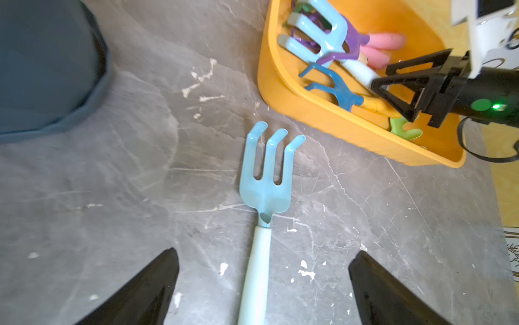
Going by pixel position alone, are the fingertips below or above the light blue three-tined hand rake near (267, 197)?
The fingertips appear below the light blue three-tined hand rake near (267, 197) in the photo.

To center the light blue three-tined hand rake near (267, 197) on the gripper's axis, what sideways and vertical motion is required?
It's 0.8 centimetres to the right and 4.0 centimetres down in the gripper's frame.

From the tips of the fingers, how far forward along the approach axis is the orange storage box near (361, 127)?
The orange storage box near (361, 127): 13.2 centimetres.

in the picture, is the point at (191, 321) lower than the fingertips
Yes.

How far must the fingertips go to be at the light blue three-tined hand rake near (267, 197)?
Distance is 10.8 centimetres.

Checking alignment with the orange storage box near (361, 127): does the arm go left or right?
Confirmed: right.

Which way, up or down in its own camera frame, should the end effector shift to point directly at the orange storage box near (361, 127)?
Should be up.

